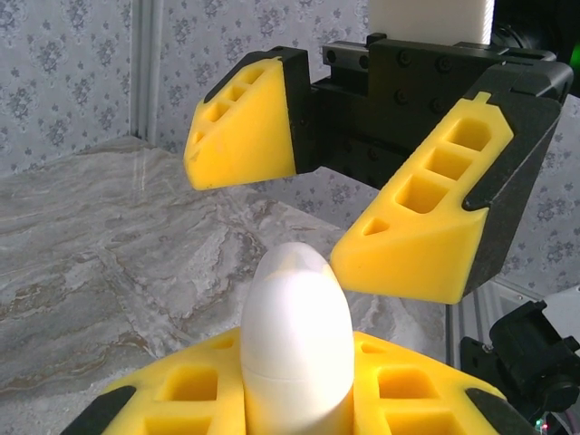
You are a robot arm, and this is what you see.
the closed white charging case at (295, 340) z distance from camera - 5.9 cm
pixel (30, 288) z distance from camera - 40.5 cm
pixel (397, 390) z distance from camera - 6.7 cm
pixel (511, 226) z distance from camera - 9.7 cm
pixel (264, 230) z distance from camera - 61.9 cm
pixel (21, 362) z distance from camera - 33.9 cm
